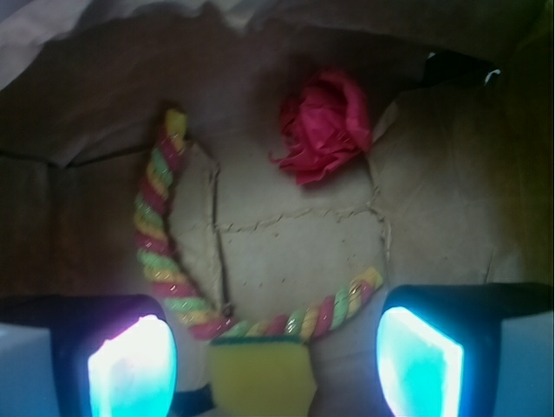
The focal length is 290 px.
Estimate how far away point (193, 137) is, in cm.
18.8
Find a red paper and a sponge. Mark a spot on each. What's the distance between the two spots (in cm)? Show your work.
Red paper: at (323, 127), depth ≈ 14.2 cm
Sponge: at (261, 379), depth ≈ 12.7 cm
Difference in the image plane ≈ 12.2 cm
Depth difference = 14.2 − 12.7 = 1.5 cm
Straight-line distance = √(difference in the image plane² + depth difference²) = √(12.2² + 1.5²) = 12.3 cm
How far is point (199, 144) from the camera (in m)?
0.187
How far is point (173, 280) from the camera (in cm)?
16.2
